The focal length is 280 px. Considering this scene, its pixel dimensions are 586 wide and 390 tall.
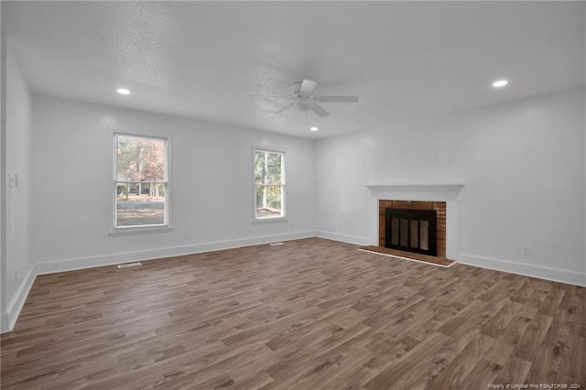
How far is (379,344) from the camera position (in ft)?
7.29

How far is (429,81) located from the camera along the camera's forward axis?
3.50 m

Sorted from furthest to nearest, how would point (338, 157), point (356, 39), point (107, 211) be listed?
point (338, 157) > point (107, 211) > point (356, 39)

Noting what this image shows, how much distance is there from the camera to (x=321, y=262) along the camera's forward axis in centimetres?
482

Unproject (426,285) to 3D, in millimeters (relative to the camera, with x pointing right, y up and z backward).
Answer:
(1745, -1181, -3641)

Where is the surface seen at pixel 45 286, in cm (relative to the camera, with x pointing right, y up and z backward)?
(-318, -117, -357)

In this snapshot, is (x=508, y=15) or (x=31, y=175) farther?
(x=31, y=175)

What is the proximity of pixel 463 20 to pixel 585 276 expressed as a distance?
3728 millimetres

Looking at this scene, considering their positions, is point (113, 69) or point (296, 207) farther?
point (296, 207)

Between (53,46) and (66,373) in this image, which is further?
(53,46)

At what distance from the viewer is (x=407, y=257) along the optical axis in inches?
199

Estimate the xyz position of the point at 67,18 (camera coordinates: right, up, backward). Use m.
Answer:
(-1.85, 1.44, -2.27)

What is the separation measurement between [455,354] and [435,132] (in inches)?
164

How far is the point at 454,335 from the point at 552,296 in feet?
6.25

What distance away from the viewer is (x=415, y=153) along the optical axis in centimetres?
550

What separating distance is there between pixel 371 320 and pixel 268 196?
450 cm

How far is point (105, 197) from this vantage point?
458cm

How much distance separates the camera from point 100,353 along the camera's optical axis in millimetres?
2096

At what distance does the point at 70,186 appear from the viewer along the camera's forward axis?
14.1ft

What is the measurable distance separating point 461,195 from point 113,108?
6.11m

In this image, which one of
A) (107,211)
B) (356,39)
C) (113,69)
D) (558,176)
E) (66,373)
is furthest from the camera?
(107,211)

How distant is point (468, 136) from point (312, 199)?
388 cm

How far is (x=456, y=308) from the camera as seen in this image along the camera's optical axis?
290 cm
